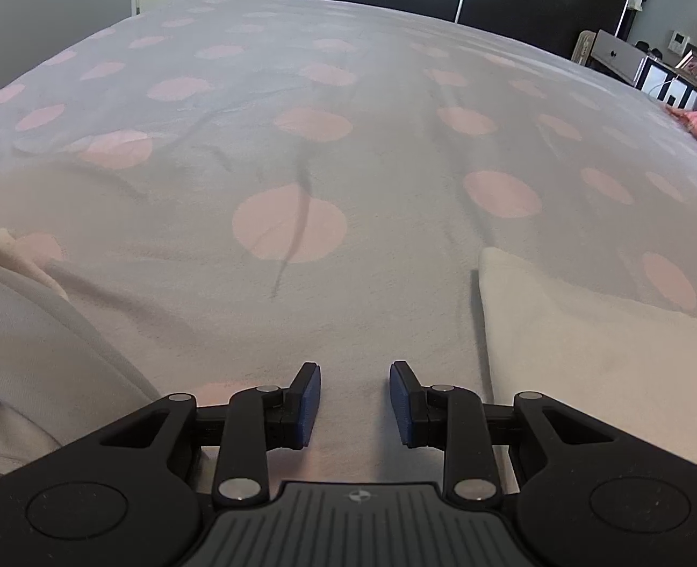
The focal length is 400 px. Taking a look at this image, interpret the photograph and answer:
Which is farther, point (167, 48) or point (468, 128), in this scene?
point (167, 48)

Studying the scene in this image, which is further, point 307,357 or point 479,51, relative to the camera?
point 479,51

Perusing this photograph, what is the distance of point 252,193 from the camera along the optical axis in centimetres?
25.4

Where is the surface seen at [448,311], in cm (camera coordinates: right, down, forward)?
(5.3, 1.5, 20.8)

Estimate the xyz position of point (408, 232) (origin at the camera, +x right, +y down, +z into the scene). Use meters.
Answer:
(0.037, -0.032, 0.249)

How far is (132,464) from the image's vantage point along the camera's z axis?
6.2cm

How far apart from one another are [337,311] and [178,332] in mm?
78

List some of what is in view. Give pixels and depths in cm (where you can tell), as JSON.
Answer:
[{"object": "grey garment", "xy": [7, 348]}, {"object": "folded cream cloth", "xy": [598, 359], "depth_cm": 19.6}, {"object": "bed", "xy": [303, 133], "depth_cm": 32.2}]

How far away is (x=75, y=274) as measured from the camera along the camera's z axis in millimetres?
185

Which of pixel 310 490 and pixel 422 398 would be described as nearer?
pixel 310 490

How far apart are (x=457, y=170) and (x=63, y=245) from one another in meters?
0.297

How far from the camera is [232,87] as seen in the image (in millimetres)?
380

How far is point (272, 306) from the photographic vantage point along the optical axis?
194 mm

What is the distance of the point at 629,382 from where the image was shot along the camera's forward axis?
18.8cm

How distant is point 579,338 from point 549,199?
0.509ft

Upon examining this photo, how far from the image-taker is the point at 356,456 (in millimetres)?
149

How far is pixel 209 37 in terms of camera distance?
1.748 feet

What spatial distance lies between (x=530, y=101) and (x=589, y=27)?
1.784 metres
